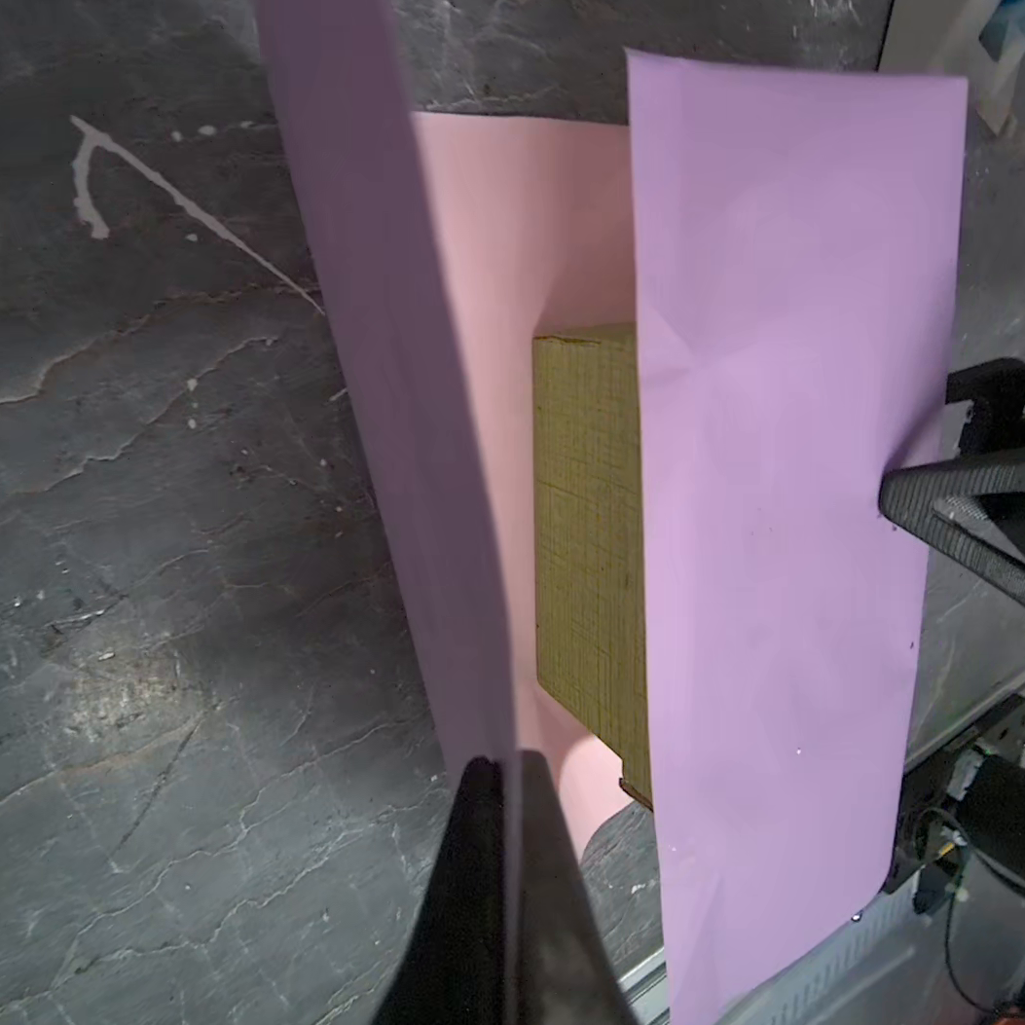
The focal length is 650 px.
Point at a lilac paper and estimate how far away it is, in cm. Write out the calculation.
Position in the image: (796, 175)
Endpoints: (797, 72), (797, 957)
Apparent span = 957 - 72 = 885 px
Real span ≈ 26.1 cm
Distance = focal length · real span / apparent span = 650 · 26.1 / 885 = 19.2 cm
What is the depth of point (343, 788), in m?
0.216
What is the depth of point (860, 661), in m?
0.228
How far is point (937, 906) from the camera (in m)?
0.502
